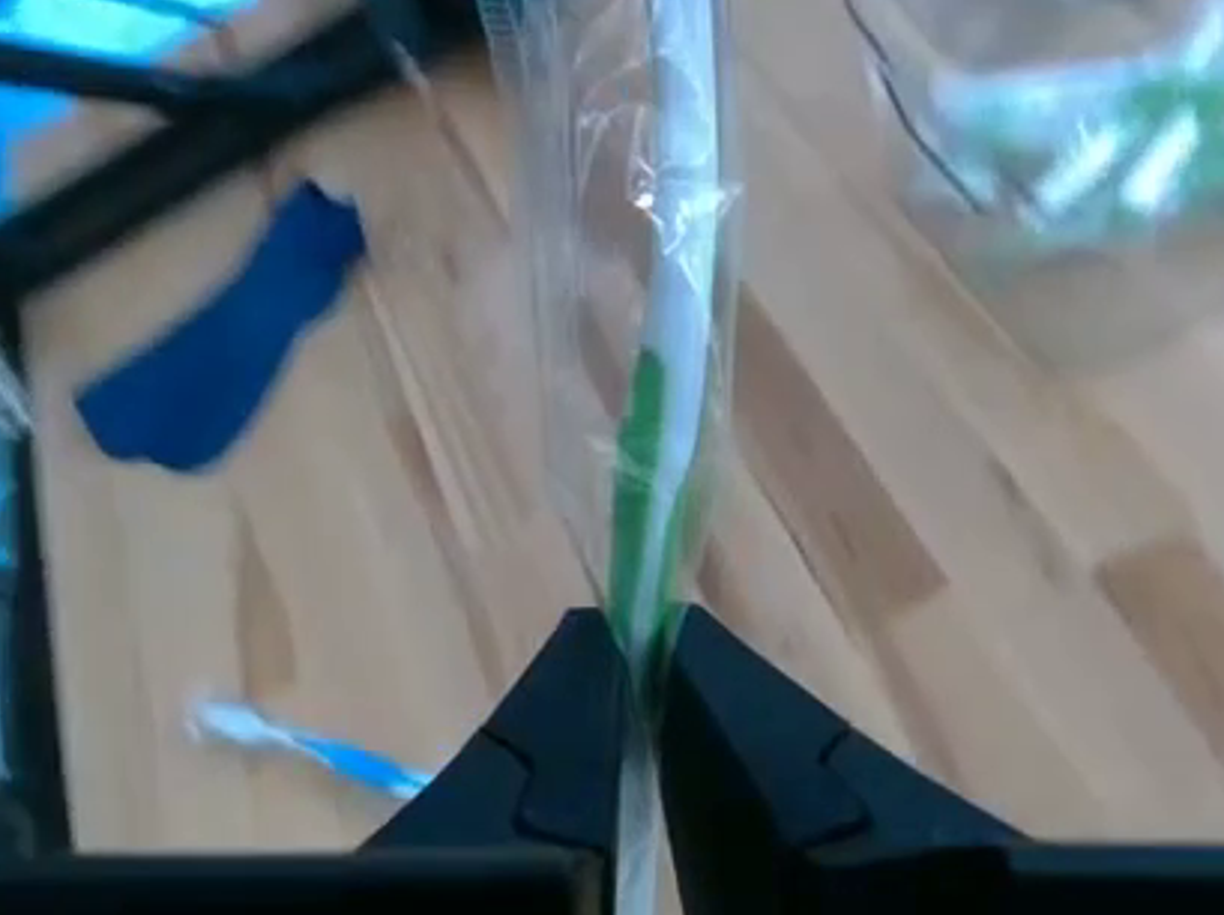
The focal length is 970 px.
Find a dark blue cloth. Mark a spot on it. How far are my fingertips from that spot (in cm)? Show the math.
Where the fingertips would meet: pixel (644, 640), depth ≈ 10.9 cm
Dark blue cloth: pixel (169, 405), depth ≈ 54.7 cm
Ahead = object depth - fingertip depth = 54.7 - 10.9 = 43.8 cm
Right of the fingertips ≈ -22.7 cm
Down from the fingertips ≈ -5.8 cm
Straight-line distance = √(ahead² + right² + down²) = √(43.8² + (-22.7)² + (-5.8)²) = 49.7 cm
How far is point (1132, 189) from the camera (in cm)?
38.5
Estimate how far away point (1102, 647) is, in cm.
34.5
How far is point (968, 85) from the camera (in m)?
0.464
